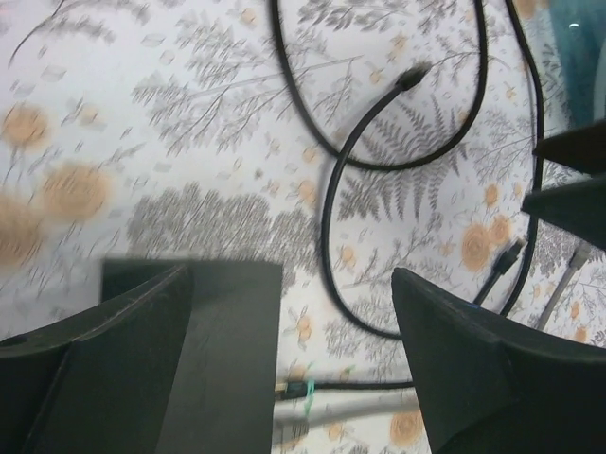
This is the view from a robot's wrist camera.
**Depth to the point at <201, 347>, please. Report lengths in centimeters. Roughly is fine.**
roughly 20 centimeters

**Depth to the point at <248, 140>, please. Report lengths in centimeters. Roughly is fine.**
roughly 24 centimeters

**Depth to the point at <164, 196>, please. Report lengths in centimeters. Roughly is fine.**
roughly 22 centimeters

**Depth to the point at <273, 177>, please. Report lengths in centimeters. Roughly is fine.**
roughly 25 centimeters

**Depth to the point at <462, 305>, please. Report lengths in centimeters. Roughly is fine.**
roughly 10 centimeters

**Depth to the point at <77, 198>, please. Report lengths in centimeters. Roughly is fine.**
roughly 19 centimeters

